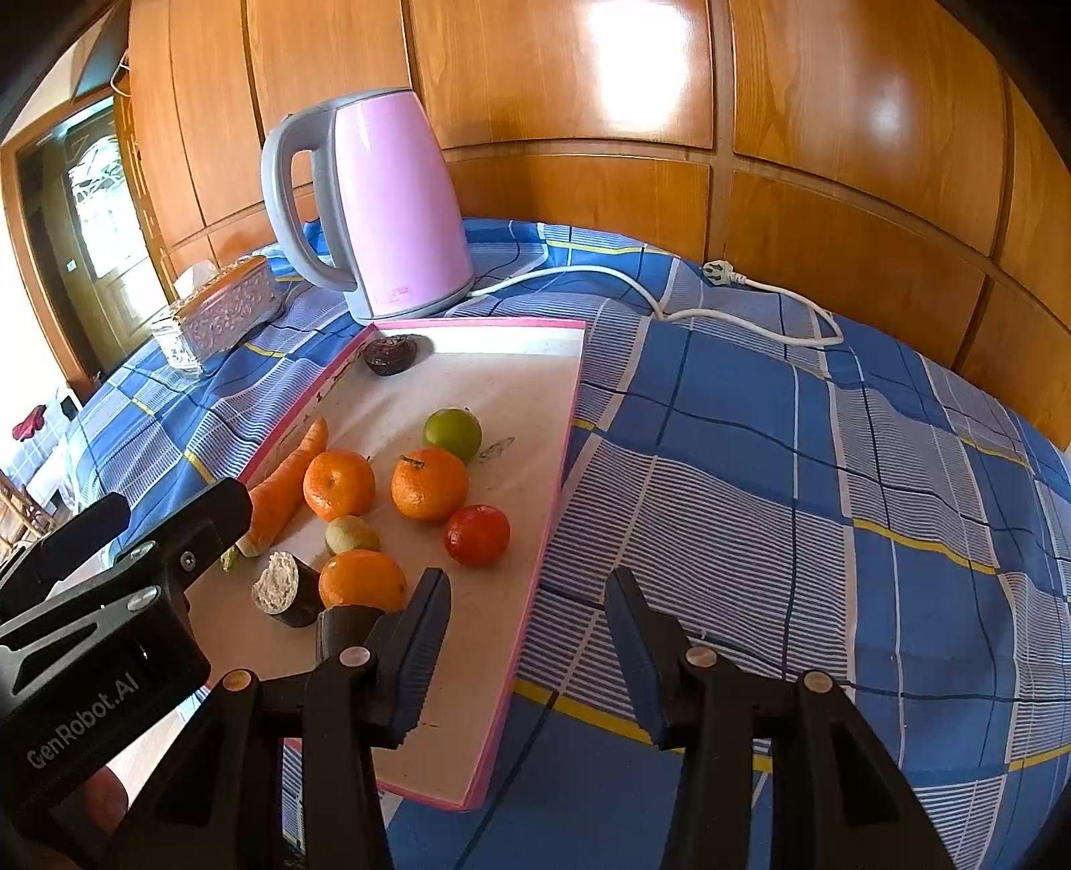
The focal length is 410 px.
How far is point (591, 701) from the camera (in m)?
0.147
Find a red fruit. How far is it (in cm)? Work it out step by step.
Position in the image: (477, 533)
Opposite edges: (444, 536), (511, 536)
Span in pixels = 511 - 444 = 67 px
True span ≈ 3.0 cm
Distance from the camera = focal length · true span / span in pixels = 410 · 3.0 / 67 = 18.4 cm
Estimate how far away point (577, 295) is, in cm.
34.9
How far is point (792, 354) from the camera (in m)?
0.313
